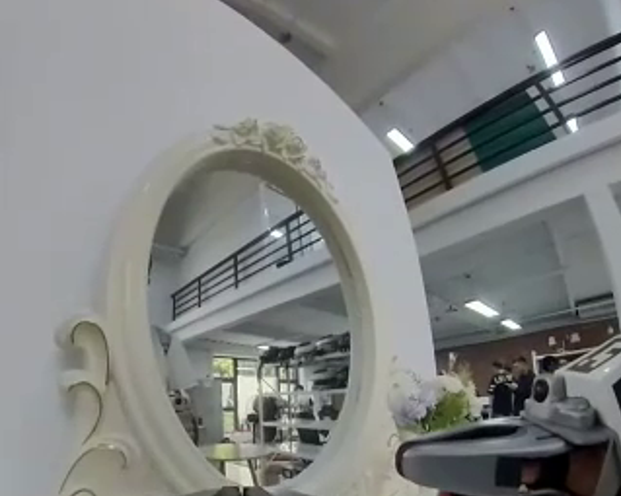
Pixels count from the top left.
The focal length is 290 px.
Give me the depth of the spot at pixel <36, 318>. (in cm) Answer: ~21.9cm
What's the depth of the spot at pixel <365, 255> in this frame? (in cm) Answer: ~69.1cm
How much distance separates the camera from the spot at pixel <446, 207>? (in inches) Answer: ~115.0in
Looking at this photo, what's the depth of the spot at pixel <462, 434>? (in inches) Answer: ~7.6in
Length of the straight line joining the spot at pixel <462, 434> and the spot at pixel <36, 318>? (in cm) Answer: ~41.9cm
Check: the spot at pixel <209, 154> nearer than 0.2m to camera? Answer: No
